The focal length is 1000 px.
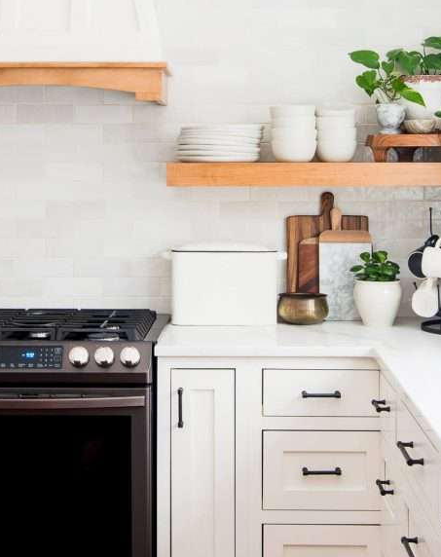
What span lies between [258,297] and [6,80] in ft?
3.71

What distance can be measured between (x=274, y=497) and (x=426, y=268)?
3.03 ft

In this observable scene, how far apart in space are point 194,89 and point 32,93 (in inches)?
23.6

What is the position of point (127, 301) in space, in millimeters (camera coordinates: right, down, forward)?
(-347, 84, 3735)

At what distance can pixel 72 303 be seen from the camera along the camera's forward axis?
373 cm

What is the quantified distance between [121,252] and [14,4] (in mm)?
969

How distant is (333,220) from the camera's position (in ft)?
12.1

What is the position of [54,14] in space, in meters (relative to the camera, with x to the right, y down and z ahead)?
(-0.56, -0.89, 3.33)

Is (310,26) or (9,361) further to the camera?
(310,26)

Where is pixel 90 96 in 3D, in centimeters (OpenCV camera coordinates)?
(-48, -67, 367)

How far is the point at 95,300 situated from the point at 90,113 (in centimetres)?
69

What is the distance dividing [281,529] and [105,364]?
2.49 feet

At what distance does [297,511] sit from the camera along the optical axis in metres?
3.18

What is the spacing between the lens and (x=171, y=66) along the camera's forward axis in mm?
3659

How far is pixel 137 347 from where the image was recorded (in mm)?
3076

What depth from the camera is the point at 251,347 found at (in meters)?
3.14

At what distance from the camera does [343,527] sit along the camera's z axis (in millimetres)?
3179

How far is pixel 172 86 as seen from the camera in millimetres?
3667

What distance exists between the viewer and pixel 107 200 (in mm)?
3699
